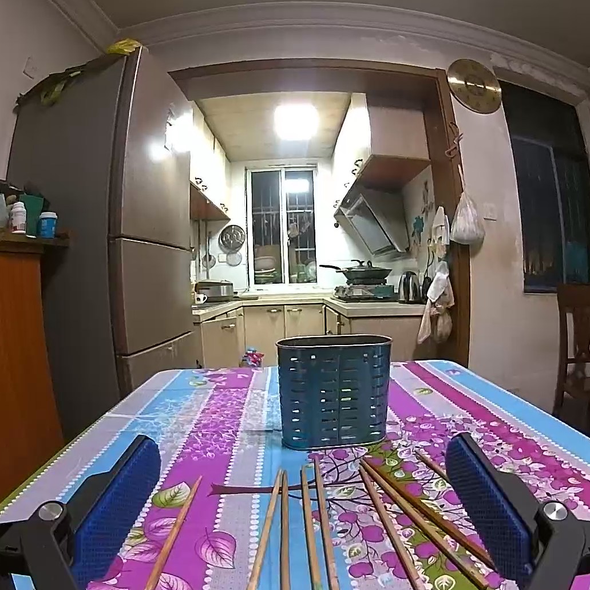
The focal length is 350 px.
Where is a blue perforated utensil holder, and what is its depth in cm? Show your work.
Position in the image: (332, 378)
Opposite edges: (279, 394), (387, 389)
Size in pixels = √((387 − 279)² + (394 − 389)²) = 108 px
Physical size ≈ 14.2 cm
Distance from the camera = focal length × physical size / size in pixels = 350 × 14.2 / 108 = 46.0 cm
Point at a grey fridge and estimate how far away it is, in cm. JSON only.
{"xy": [96, 151], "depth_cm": 87.2}
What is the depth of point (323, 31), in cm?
140.6
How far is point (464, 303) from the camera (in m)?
1.624
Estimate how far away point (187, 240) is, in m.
1.423
